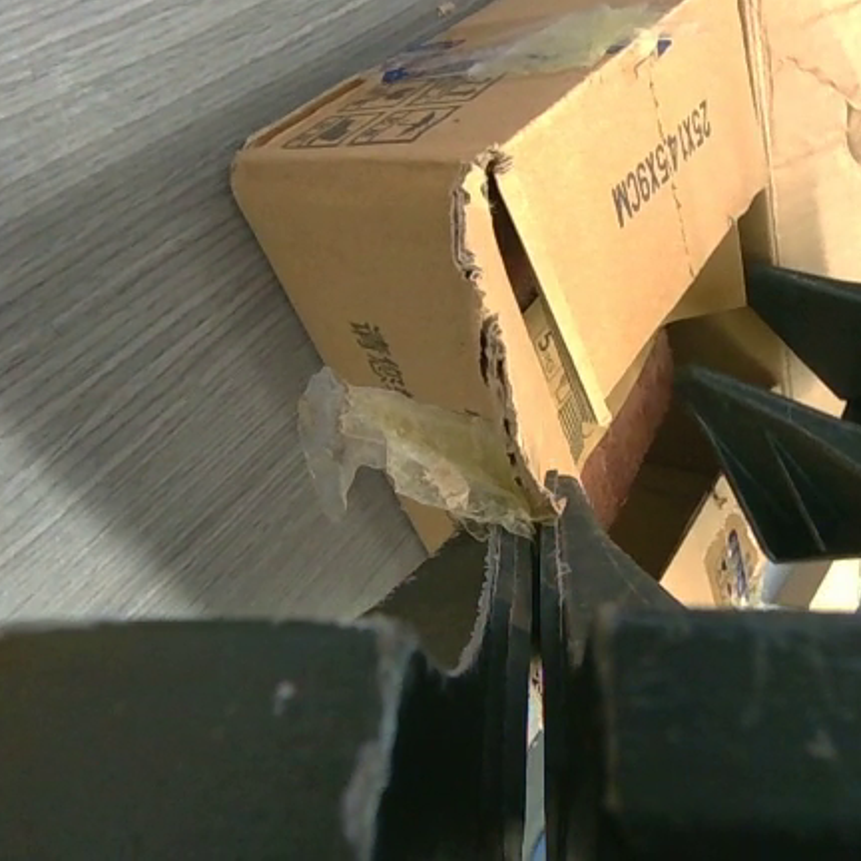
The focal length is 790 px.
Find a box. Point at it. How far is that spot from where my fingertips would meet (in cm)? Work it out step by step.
Where the fingertips would meet: at (530, 483), depth ~ 14.9 cm
Box: at (487, 218), depth ~ 15.6 cm
Ahead = object depth - fingertip depth = 15.6 - 14.9 = 0.7 cm
Right of the fingertips ~ -0.9 cm
Down from the fingertips ~ -5.2 cm
Total distance = sqrt(ahead**2 + right**2 + down**2) = sqrt(0.7**2 + (-0.9)**2 + (-5.2)**2) = 5.3 cm
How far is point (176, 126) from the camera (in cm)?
19.7
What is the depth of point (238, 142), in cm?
21.2
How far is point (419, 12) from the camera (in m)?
0.26
